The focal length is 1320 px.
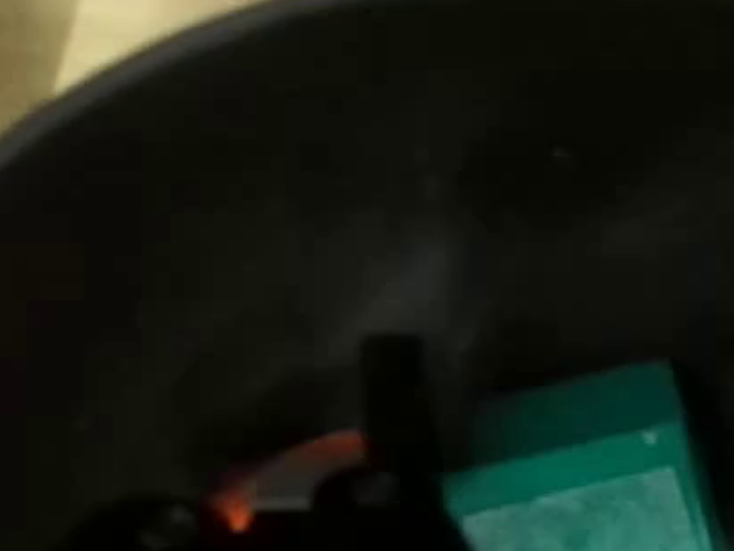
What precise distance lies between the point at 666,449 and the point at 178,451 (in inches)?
2.65

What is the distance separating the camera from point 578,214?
17.1 centimetres

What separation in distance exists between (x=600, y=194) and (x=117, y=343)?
64mm

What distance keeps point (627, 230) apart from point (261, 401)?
0.182 ft

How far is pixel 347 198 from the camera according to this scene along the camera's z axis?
0.552 ft

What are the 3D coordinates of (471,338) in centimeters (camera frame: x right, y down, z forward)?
(1.4, 0.9, 18.2)

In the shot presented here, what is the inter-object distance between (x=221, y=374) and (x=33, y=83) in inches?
1.97

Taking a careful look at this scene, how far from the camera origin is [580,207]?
0.556 feet

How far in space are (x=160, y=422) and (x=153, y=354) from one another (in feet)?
0.04

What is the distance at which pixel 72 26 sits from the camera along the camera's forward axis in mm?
186

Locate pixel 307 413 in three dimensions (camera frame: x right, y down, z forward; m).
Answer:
(-0.008, 0.020, 0.186)

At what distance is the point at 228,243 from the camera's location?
168mm

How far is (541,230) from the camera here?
173 millimetres

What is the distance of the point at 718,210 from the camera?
16.5 cm

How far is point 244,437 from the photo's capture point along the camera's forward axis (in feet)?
0.61

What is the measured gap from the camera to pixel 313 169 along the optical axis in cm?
16.2

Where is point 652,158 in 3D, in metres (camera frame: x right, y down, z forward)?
(0.034, -0.014, 0.160)
